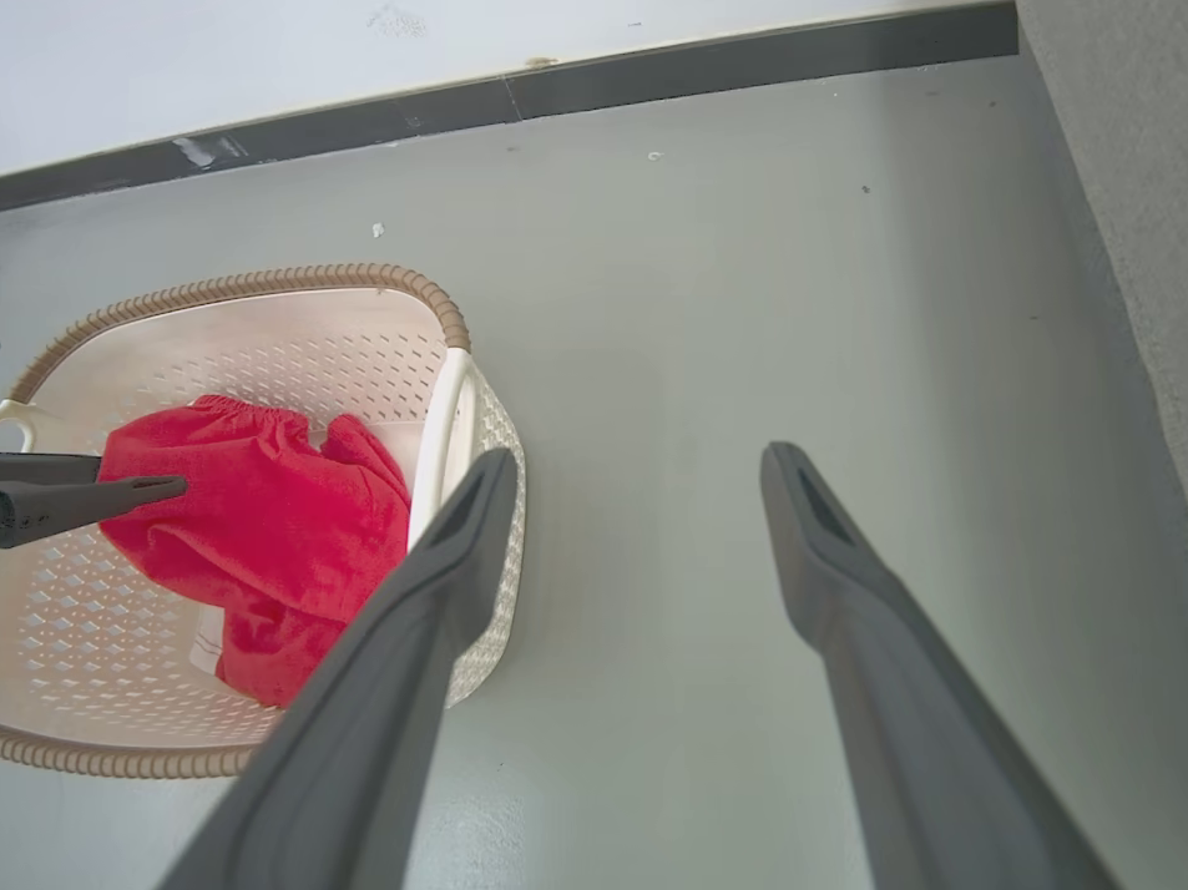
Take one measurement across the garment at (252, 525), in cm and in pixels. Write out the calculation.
Real size ≈ 14.0 cm
Endpoints: (172, 590), (369, 432)
Apparent size = sqrt((369 - 172)^2 + (590 - 432)^2) = 253 px
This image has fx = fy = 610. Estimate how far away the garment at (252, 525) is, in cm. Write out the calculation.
Depth = focal length * real size / apparent size = 610 * 14.0 / 253 = 33.8 cm
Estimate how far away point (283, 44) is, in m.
0.493
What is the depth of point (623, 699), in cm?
34.0
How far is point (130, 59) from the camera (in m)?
0.510
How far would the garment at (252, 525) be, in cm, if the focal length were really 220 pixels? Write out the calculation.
Depth = focal length * real size / apparent size = 220 * 14.0 / 253 = 12.2 cm
